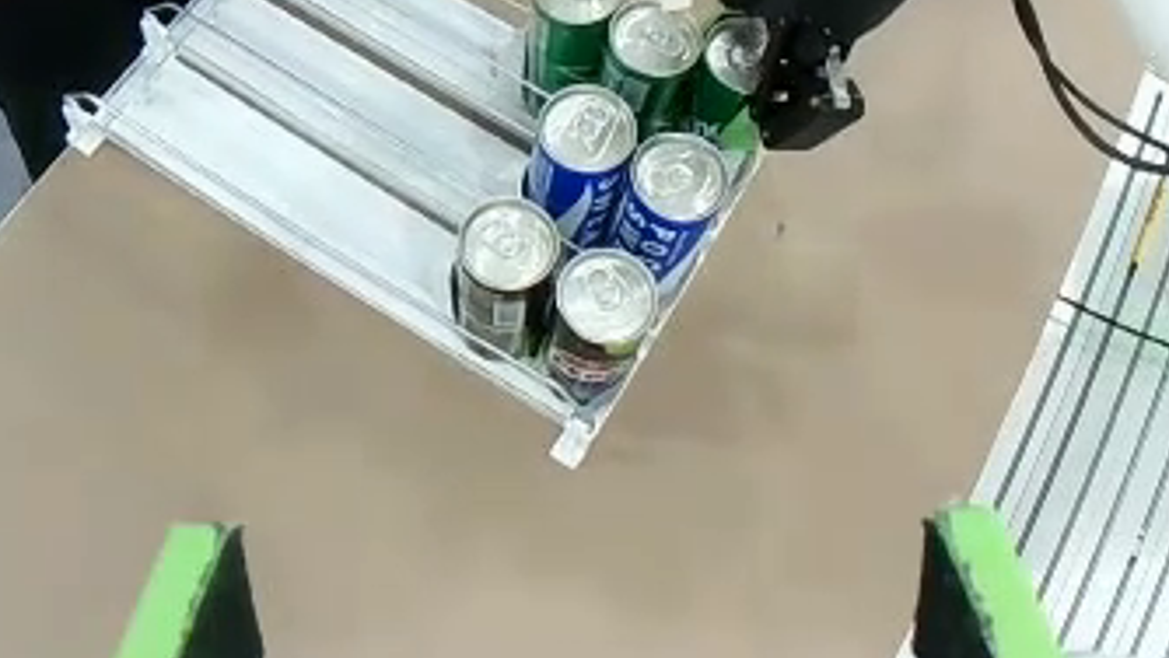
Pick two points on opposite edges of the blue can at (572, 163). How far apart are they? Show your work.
True size ~ 4.9 cm
Edge pixels: (534, 152), (625, 178)
Apparent size = sqrt((625 - 534)**2 + (178 - 152)**2) = 95 px
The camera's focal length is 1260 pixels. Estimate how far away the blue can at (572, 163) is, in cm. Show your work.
Distance from the camera = focal length * true size / apparent size = 1260 * 4.9 / 95 = 65.0 cm
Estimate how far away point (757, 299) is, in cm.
77.2
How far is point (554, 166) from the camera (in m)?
0.65
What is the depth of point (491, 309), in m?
0.65
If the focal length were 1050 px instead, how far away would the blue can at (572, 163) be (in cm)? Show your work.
Distance from the camera = focal length * true size / apparent size = 1050 * 4.9 / 95 = 54.2 cm
